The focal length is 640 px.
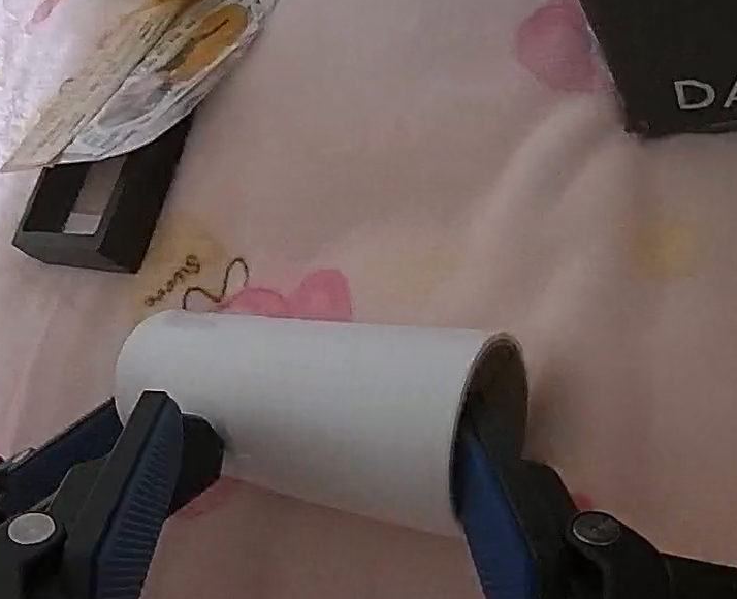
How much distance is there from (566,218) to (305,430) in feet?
0.257

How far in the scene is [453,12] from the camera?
0.577 feet

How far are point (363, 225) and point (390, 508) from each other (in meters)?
0.083

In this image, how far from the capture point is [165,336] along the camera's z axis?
0.145 meters

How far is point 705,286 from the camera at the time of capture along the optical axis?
0.413ft

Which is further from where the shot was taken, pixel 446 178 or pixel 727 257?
pixel 446 178

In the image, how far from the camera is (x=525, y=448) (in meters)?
0.134

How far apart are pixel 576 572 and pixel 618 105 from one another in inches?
4.61

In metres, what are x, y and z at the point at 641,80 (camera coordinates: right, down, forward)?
(0.065, -0.049, 0.133)

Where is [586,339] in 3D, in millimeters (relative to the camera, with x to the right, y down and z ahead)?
(48, 9, 135)

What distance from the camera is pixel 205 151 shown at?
20.9cm

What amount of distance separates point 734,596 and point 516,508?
0.115 feet

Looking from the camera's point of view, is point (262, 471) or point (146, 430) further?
point (262, 471)

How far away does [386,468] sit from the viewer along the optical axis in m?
0.112

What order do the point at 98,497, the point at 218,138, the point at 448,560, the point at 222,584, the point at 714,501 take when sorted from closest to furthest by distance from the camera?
the point at 98,497
the point at 714,501
the point at 448,560
the point at 222,584
the point at 218,138

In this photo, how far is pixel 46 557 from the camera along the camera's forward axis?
0.070 m

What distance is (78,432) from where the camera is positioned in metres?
0.162

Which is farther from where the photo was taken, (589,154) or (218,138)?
(218,138)

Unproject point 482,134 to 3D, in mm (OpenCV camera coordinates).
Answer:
(31, -43, 163)

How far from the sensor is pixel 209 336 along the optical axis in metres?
0.141

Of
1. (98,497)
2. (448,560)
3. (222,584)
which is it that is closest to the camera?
(98,497)

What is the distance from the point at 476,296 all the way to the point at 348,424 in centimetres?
5.1

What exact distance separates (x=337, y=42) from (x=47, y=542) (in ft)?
0.563
